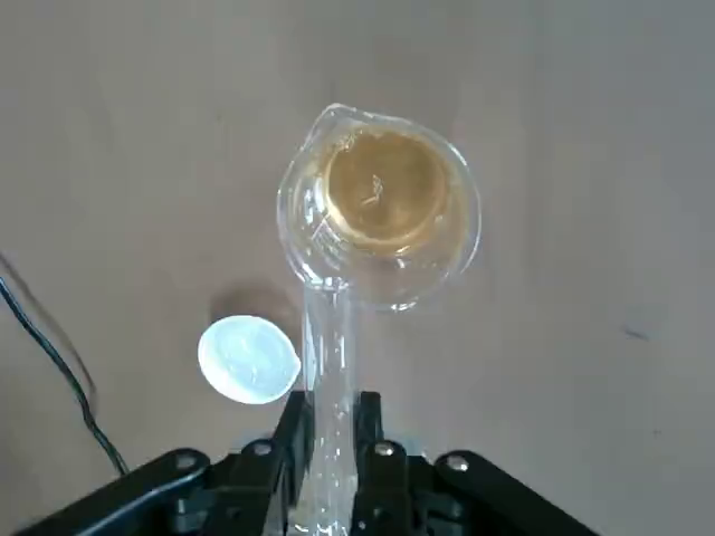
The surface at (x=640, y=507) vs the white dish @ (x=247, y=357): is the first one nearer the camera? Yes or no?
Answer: no
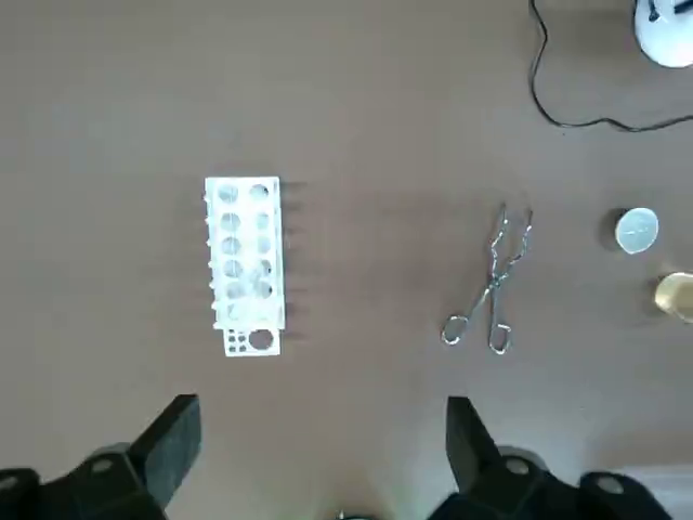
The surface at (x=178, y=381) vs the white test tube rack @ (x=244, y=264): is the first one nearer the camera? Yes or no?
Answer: no
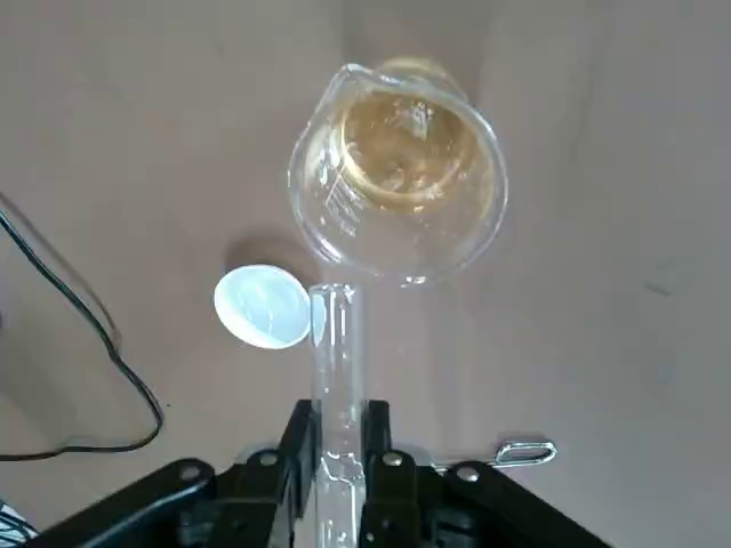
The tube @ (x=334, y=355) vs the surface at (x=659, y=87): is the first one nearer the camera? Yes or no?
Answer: yes
